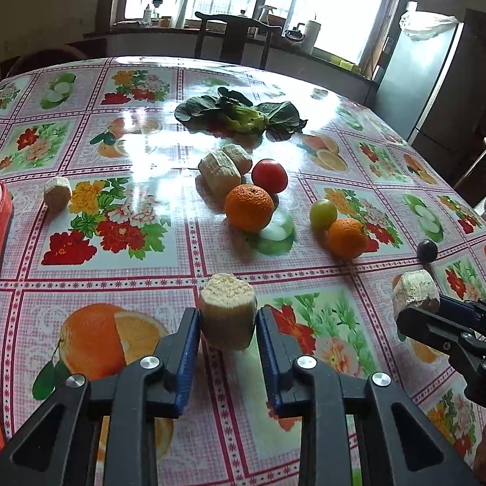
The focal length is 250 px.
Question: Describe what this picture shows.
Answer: Robot grippers reach over a table with a patterned cloth, where pale cut chunks, round fruits and leafy greens are spread out.

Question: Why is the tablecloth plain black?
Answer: The tablecloth isn't plain black; it has a colourful pattern of flowers and fruit.

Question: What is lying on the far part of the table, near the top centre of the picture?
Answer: A leafy green vegetable

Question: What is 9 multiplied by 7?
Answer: 63

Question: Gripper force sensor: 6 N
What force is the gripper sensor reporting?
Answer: 6 N

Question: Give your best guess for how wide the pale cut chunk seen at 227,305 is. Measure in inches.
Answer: It measures about 1.0 inches.

